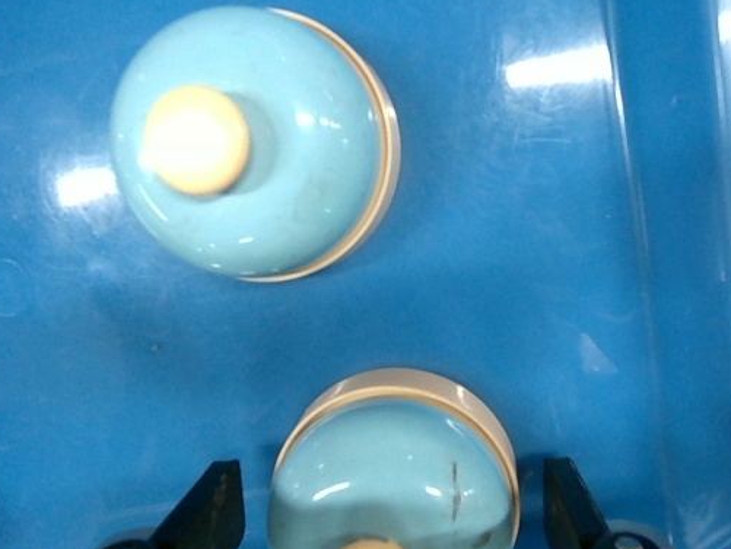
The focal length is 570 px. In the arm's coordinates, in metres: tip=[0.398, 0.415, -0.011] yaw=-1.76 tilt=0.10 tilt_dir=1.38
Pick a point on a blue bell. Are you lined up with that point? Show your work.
Blue bell: at (391, 500)
Where the gripper would land: (392, 473)
Gap right in the picture ≈ 0.007 m
Gap up in the picture ≈ 0.017 m (as if seen from straight overhead; perspective puts the point's pixel below the landing spot)
Picture right, in the arm's axes = (cos(yaw), sin(yaw)) = (cos(-1.76), sin(-1.76)) = (-0.188, -0.982)
Picture up, in the arm's axes = (-sin(yaw), cos(yaw)) = (0.982, -0.188)
Move = gap right × picture right + gap up × picture up = 0.007 × (-0.188, -0.982) + 0.017 × (0.982, -0.188) = (0.015, -0.010) m
New position = tip + move = (0.398, 0.415) + (0.015, -0.010) = (0.413, 0.405) m
Distance to move = √(0.015² + (-0.010)²) = 0.018 m
Lined up (within 0.02 m)? 0.018 < 0.02, so yes
